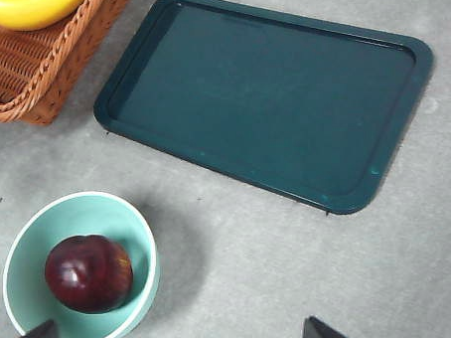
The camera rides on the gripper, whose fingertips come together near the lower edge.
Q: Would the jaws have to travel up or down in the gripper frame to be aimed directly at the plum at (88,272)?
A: down
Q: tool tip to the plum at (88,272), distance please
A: 20.5 centimeters
